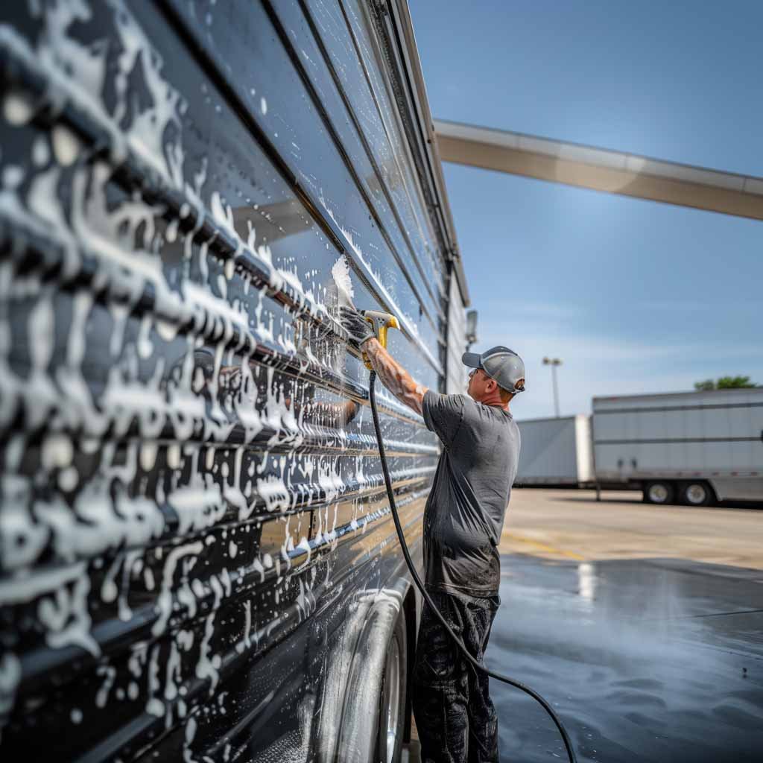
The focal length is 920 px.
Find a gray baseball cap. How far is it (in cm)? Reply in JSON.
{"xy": [499, 367], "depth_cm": 354.7}
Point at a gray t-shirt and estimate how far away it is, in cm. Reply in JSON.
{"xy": [468, 492], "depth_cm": 341.2}
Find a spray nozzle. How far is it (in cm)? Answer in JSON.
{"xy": [378, 328], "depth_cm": 290.9}
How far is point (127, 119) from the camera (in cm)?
166.5
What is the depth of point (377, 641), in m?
2.795
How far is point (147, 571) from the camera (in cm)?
173.1
